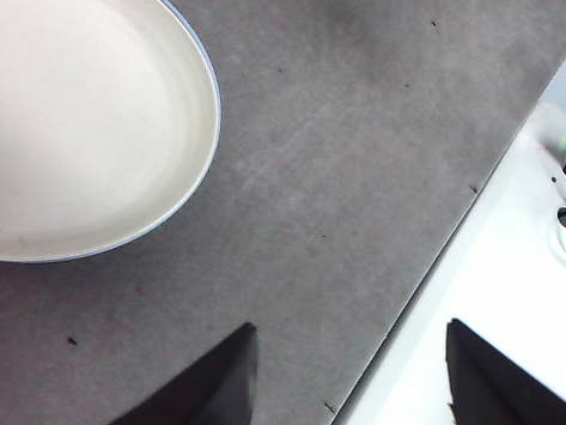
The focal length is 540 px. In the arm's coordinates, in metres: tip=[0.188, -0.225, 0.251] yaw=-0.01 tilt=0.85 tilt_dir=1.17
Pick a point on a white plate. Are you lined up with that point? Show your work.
White plate: pixel (71, 98)
Spot straight below the gripper: (198, 402)
Error right in the picture: about -0.096 m
Error up in the picture: about 0.169 m
Picture right, in the arm's axes = (cos(yaw), sin(yaw)) = (cos(-0.01), sin(-0.01)) = (1.000, -0.010)
Picture up, in the arm's axes = (-sin(yaw), cos(yaw)) = (0.010, 1.000)
Move = error right * picture right + error up * picture up = -0.096 * (1.000, -0.010) + 0.169 * (0.010, 1.000) = (-0.094, 0.170) m
New position = tip + move = (0.188, -0.225) + (-0.094, 0.170) = (0.094, -0.055) m
Distance to move = sqrt((-0.094)^2 + 0.170^2) = 0.194 m
Lined up (within 0.02 m)? 0.194 >= 0.02, so no
